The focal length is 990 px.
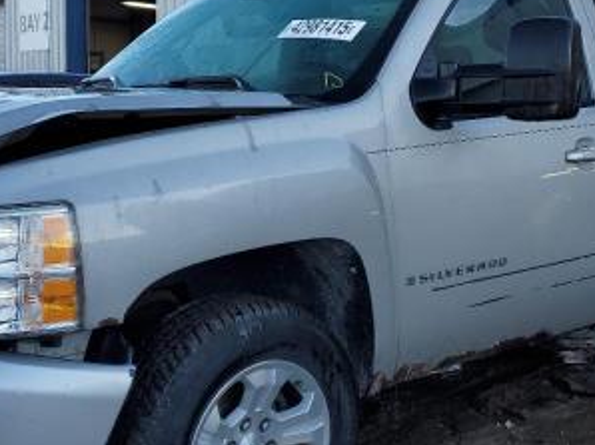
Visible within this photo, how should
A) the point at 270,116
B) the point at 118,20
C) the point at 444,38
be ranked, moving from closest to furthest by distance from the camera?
the point at 270,116 < the point at 444,38 < the point at 118,20

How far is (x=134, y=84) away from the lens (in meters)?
3.91

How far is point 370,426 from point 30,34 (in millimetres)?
17469

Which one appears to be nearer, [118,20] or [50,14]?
[50,14]

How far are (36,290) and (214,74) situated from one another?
1.49 m

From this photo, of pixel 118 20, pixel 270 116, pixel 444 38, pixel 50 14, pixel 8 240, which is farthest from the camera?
pixel 118 20

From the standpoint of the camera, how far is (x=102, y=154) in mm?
2582

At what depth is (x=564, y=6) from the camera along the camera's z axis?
13.4ft

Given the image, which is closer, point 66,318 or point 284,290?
point 66,318

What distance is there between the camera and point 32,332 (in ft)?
7.98

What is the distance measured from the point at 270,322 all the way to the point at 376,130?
751mm

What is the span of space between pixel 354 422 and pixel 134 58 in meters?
1.96

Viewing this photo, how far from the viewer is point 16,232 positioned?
2.42 metres

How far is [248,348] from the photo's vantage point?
275 cm

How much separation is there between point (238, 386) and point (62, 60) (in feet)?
56.8

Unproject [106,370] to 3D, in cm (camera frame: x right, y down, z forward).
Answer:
(-48, 37, 248)

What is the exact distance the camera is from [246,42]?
3.82m

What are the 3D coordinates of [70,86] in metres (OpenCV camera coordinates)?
(-0.83, -0.49, 3.64)

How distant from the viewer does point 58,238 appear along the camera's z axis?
243 cm

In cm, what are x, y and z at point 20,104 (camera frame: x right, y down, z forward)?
(-77, -33, 276)

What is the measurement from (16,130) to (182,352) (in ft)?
2.34

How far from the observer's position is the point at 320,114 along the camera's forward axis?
3050mm

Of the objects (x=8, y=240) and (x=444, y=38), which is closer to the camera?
(x=8, y=240)
